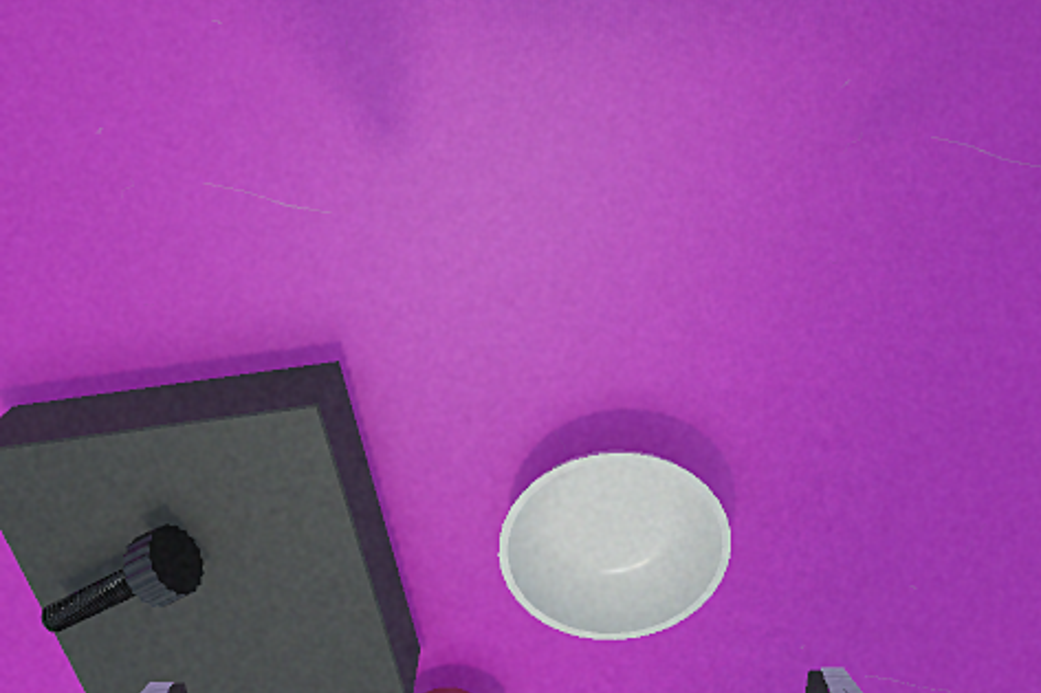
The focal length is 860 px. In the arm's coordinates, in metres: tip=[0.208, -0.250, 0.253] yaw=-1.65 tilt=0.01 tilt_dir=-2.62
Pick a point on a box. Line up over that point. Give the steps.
Box: pixel (258, 535)
Where the gripper would land: (521, 301)
Error right in the picture ≈ -0.090 m
Error up in the picture ≈ -0.069 m
Picture right, in the arm's axes = (cos(yaw), sin(yaw)) = (cos(-1.65), sin(-1.65)) = (-0.079, -0.997)
Picture up, in the arm's axes = (-sin(yaw), cos(yaw)) = (0.997, -0.079)
Move = error right × picture right + error up × picture up = -0.090 × (-0.079, -0.997) + (-0.069) × (0.997, -0.079) = (-0.062, 0.095) m
Goal = tip + move = (0.208, -0.250) + (-0.062, 0.095) = (0.146, -0.155) m
Length of the move = √((-0.062)² + 0.095²) = 0.113 m
Lined up before moving (within 0.02 m)? 0.113 ≥ 0.02, so no
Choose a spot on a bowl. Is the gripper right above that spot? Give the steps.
Bowl: pixel (615, 544)
Where the gripper would land: (521, 301)
Error right in the picture ≈ 0.032 m
Error up in the picture ≈ -0.099 m
Picture right, in the arm's axes = (cos(yaw), sin(yaw)) = (cos(-1.65), sin(-1.65)) = (-0.079, -0.997)
Picture up, in the arm's axes = (-sin(yaw), cos(yaw)) = (0.997, -0.079)
Move = error right × picture right + error up × picture up = 0.032 × (-0.079, -0.997) + (-0.099) × (0.997, -0.079) = (-0.101, -0.024) m
Goal = tip + move = (0.208, -0.250) + (-0.101, -0.024) = (0.107, -0.274) m
Length of the move = √((-0.101)² + (-0.024)²) = 0.104 m
Lined up (within 0.02 m)? 0.104 ≥ 0.02, so no
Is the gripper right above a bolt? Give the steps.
Bolt: pixel (146, 575)
Where the gripper would land: (521, 301)
Error right in the picture ≈ -0.116 m
Error up in the picture ≈ -0.065 m
Picture right, in the arm's axes = (cos(yaw), sin(yaw)) = (cos(-1.65), sin(-1.65)) = (-0.079, -0.997)
Picture up, in the arm's axes = (-sin(yaw), cos(yaw)) = (0.997, -0.079)
Move = error right × picture right + error up × picture up = -0.116 × (-0.079, -0.997) + (-0.065) × (0.997, -0.079) = (-0.056, 0.121) m
Goal = tip + move = (0.208, -0.250) + (-0.056, 0.121) = (0.152, -0.129) m
Length of the move = √((-0.056)² + 0.121²) = 0.133 m
Lined up (within 0.02 m)? 0.133 ≥ 0.02, so no
